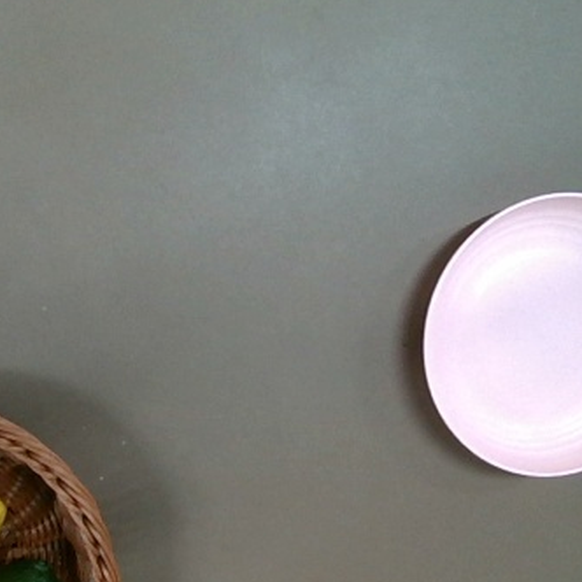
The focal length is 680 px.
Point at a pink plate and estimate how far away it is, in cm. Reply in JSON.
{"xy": [560, 307], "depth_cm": 47.9}
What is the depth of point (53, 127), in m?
0.428
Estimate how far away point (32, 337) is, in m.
0.446
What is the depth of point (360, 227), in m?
0.460
